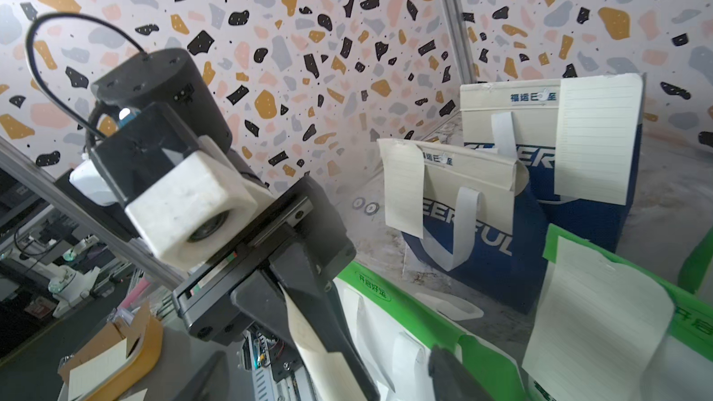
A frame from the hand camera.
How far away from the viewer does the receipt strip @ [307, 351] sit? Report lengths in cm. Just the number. 13.4
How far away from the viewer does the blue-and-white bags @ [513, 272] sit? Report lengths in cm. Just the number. 37.0
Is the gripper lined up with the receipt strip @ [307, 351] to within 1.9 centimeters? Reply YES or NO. NO
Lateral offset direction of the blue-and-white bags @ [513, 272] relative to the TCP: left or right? right
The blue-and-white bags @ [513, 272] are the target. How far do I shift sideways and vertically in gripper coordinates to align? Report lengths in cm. right by 22.0, down by 15.7
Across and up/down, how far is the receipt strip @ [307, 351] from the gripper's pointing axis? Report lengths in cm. left by 1.2, down by 3.0
